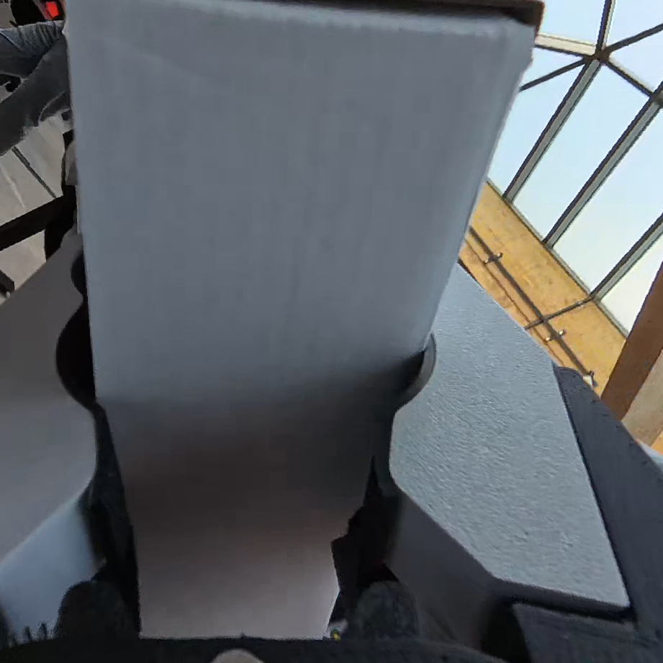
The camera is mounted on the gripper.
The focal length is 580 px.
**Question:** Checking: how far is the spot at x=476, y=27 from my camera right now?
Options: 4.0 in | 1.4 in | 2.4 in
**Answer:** 2.4 in

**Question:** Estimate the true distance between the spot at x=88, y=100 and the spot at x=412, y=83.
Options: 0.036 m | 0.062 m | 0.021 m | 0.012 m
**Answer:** 0.036 m

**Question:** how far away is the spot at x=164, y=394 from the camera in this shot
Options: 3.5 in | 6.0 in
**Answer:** 3.5 in

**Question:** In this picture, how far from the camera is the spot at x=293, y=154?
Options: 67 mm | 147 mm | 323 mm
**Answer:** 67 mm

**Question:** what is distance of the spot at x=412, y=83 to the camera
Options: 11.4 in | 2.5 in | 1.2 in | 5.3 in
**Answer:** 2.5 in

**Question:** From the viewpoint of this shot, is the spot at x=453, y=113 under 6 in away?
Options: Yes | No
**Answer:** Yes

